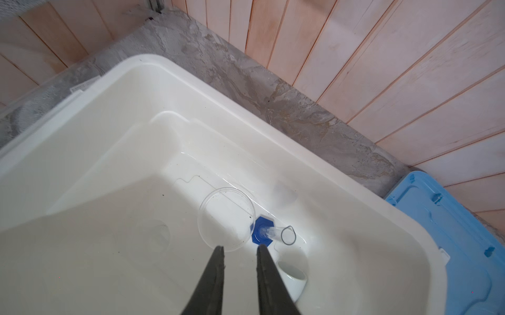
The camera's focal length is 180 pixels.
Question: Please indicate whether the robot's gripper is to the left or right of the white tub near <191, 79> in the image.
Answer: right

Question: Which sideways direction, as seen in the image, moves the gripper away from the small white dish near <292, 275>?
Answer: left

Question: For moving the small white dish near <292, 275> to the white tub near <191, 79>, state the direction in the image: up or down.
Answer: up

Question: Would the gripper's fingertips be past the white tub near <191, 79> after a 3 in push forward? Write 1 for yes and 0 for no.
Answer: 0

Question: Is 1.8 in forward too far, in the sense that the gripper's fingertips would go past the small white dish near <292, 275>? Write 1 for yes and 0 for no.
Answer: 0

